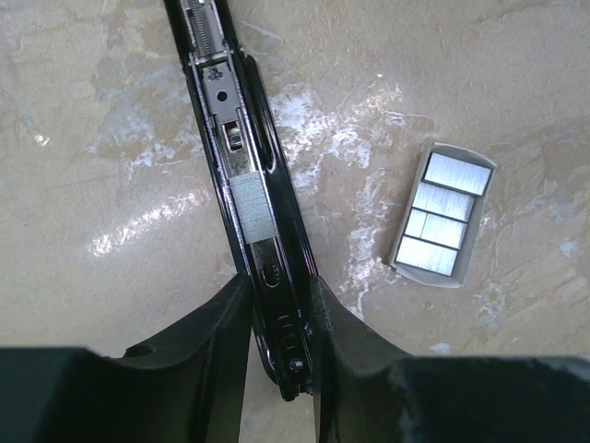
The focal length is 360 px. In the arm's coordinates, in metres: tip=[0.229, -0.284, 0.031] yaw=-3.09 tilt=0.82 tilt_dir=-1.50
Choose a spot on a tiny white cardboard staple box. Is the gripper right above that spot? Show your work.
Tiny white cardboard staple box: at (454, 175)
Going straight down, the gripper lands at: (281, 283)
Gap right in the picture ≈ 0.073 m
Gap up in the picture ≈ 0.045 m
Picture right, in the arm's axes = (cos(yaw), sin(yaw)) = (cos(-3.09), sin(-3.09)) = (-0.999, -0.052)
Picture up, in the arm's axes = (-sin(yaw), cos(yaw)) = (0.052, -0.999)
Move = gap right × picture right + gap up × picture up = 0.073 × (-0.999, -0.052) + 0.045 × (0.052, -0.999) = (-0.071, -0.049) m
Target = tip + move = (0.229, -0.284) + (-0.071, -0.049) = (0.158, -0.333) m
Length of the move = √((-0.071)² + (-0.049)²) = 0.086 m
Lined up (within 0.02 m)? 0.086 ≥ 0.02, so no
